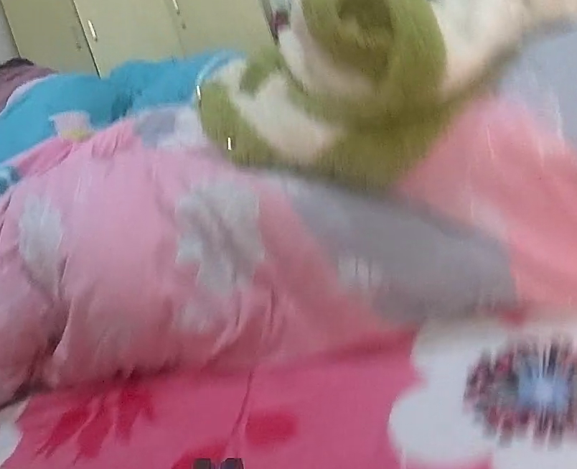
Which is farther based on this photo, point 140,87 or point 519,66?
point 140,87

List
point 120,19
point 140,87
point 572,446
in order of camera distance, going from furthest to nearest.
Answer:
point 120,19 > point 140,87 > point 572,446

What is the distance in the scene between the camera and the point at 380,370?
46.0 cm

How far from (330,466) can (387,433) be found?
5.2cm

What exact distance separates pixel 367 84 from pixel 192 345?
280 mm

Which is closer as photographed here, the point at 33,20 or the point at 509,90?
the point at 509,90

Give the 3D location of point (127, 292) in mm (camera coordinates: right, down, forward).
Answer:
(-145, 51, 469)

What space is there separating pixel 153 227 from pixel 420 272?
241mm

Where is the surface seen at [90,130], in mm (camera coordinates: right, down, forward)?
(-342, -195, 900)

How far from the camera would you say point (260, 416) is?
44.0cm

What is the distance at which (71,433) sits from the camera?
468 mm

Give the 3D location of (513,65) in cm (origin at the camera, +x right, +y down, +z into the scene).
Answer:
(20.7, -16.1, 44.8)

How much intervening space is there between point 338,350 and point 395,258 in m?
0.104

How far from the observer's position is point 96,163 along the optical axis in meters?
0.542

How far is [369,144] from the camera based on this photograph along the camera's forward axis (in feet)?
1.434

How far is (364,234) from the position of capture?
452 millimetres

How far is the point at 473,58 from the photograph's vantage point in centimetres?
41.4

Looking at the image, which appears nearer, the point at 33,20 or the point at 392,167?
the point at 392,167

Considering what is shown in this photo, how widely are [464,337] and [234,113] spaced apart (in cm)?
30.6

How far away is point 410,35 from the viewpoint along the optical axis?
0.385 m

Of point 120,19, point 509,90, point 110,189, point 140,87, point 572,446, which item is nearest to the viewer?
point 572,446

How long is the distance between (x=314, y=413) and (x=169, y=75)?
2.858ft

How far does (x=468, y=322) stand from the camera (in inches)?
19.15
